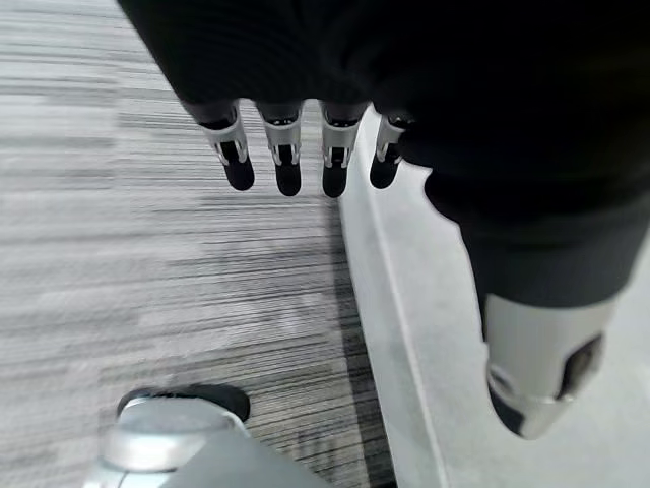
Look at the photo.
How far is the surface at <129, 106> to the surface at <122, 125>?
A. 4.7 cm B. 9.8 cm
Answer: A
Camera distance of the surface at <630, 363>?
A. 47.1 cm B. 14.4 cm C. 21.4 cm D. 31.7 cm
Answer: C
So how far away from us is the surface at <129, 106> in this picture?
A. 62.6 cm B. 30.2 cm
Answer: A
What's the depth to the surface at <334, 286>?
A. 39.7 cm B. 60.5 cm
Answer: B
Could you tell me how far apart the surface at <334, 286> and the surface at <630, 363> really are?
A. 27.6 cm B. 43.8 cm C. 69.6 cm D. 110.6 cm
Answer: B
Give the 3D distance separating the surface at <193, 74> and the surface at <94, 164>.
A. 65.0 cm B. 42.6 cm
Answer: A
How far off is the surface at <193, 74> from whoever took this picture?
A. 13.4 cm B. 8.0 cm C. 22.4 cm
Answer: B
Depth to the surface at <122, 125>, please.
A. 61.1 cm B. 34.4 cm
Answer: A
